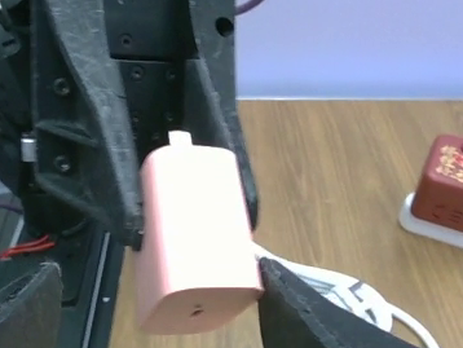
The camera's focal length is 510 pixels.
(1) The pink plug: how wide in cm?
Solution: 2.8cm
